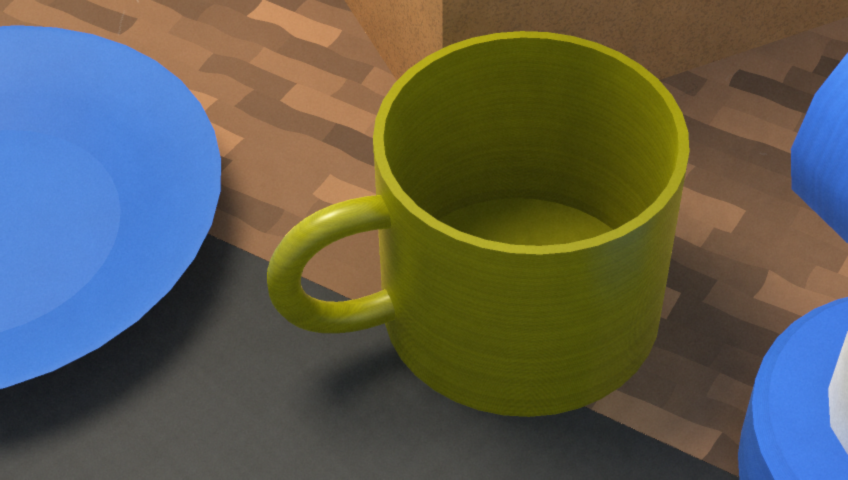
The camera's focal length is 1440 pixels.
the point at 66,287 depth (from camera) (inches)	18.6
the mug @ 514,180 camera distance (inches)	19.3
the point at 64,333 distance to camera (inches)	17.7
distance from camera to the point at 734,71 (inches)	21.4
